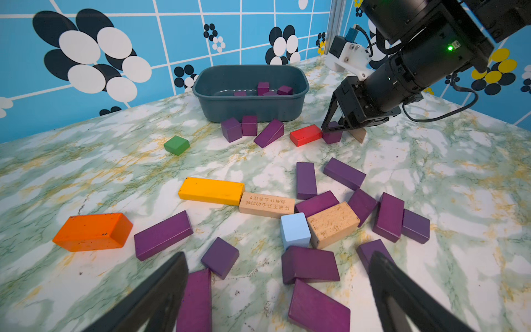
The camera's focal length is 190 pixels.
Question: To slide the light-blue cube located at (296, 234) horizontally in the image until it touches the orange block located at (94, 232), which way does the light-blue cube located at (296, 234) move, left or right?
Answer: Left

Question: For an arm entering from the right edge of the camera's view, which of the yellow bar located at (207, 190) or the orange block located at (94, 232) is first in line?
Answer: The yellow bar

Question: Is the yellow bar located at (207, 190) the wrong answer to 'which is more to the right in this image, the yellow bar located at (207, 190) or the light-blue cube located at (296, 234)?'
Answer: Yes

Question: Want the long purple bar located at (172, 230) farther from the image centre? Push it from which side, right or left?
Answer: Right

